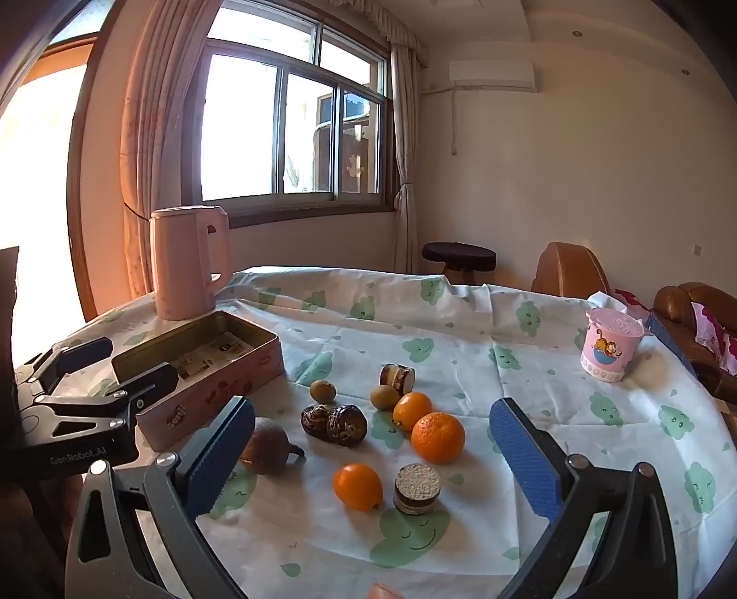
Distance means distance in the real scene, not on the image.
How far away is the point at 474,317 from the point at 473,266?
5.574 ft

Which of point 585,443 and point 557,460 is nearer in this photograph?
point 557,460

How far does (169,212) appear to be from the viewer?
38.9 centimetres

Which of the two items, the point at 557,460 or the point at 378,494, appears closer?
the point at 557,460

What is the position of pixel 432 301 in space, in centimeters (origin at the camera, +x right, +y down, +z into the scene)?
(10.3, -2.7, 46.9)

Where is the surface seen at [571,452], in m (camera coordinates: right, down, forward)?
(0.197, 0.133, 0.204)

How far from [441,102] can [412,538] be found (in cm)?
293.8

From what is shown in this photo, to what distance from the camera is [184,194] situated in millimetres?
950

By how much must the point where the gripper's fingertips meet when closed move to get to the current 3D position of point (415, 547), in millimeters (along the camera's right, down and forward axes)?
(28, 120, 14)

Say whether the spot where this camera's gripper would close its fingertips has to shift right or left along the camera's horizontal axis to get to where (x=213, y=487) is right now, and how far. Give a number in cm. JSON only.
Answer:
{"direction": "left", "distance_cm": 5.2}

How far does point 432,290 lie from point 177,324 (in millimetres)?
475

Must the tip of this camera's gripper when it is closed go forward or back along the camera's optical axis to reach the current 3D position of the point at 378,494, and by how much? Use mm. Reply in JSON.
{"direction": "forward", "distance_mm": 41}

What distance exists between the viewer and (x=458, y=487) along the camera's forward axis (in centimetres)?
19.1

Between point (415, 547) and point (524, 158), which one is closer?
point (415, 547)

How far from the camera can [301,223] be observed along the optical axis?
1591 mm

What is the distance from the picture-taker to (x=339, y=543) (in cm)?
14.6

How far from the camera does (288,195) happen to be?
151.4 centimetres

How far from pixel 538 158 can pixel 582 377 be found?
232.2 cm

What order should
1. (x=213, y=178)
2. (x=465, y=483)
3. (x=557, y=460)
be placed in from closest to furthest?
(x=557, y=460) → (x=465, y=483) → (x=213, y=178)

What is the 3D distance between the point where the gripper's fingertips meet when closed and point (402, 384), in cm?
16.5

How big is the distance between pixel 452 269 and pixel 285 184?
1345mm

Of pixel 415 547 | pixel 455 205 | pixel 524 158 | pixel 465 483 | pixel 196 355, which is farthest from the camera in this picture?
pixel 455 205

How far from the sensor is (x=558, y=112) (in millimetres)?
1511

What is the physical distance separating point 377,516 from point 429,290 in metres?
0.381

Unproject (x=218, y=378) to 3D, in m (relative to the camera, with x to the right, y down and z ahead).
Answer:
(-0.155, 0.061, 0.252)

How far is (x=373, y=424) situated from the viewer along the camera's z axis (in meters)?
0.261

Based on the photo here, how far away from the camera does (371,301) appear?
1.606 ft
